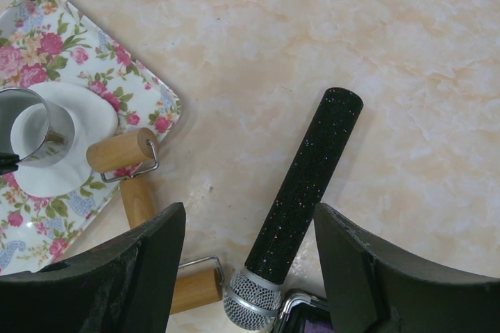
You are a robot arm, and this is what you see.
Query: Is the white floral tray at (42,44) neither right of the centre nor in the exact middle of the photo?
Result: yes
Query: Does the part of the white floral tray at (42,44) lie within pixel columns width / 2 to width?
Result: no
